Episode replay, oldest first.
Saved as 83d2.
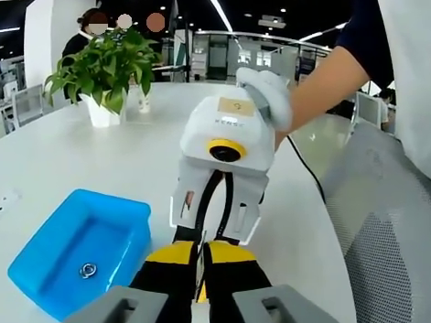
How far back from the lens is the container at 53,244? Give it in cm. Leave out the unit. 15.9
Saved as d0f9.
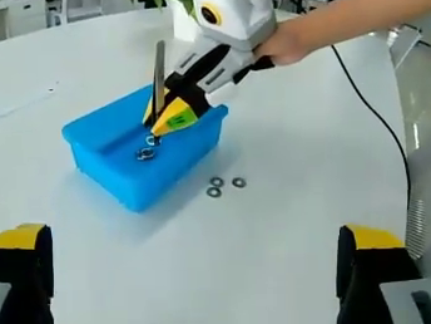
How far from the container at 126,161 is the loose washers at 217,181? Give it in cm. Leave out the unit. 10.7
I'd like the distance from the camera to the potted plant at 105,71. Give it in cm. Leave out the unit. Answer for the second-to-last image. 43.1
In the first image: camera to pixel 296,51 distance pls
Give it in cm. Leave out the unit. 479.8
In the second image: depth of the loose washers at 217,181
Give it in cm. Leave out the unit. 29.8
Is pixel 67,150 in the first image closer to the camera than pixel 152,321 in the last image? No
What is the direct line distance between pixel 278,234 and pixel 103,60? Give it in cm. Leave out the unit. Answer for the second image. 53.3
